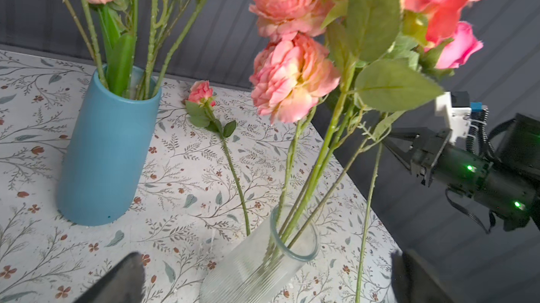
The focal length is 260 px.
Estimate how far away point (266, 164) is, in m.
0.668
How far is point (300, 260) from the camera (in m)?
0.271
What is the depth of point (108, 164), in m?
0.307
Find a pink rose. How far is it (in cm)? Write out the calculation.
Position in the image: (296, 75)
Edges: (258, 107), (322, 46)
Size in the image = sqrt((322 - 258)^2 + (107 - 46)^2) = 88 px
True size ≈ 6.9 cm
Depth = focal length * true size / size in the image = 260 * 6.9 / 88 = 20.4 cm
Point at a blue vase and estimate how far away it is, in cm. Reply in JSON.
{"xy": [105, 156], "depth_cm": 29.9}
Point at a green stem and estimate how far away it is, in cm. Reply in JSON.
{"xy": [359, 270], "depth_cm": 55.9}
